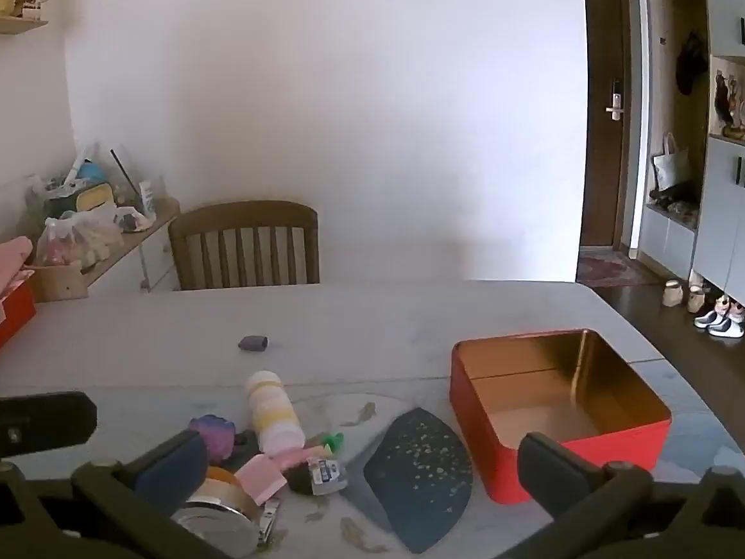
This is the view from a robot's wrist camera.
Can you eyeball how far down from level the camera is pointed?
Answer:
22°
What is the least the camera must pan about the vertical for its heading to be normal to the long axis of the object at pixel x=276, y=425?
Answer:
68°
